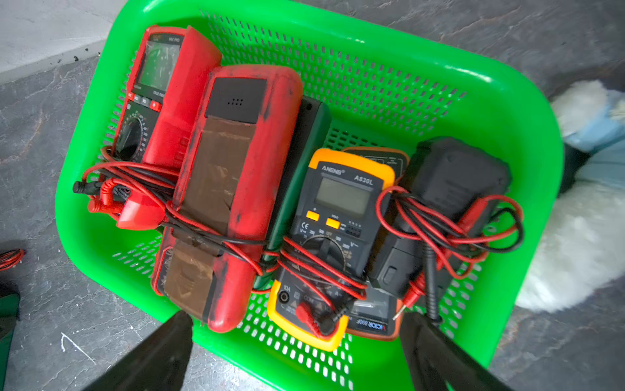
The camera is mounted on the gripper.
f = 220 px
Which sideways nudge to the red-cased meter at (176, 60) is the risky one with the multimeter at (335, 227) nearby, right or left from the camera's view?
right
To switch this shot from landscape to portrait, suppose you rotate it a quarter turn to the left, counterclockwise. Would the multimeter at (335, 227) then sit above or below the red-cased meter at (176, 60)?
above
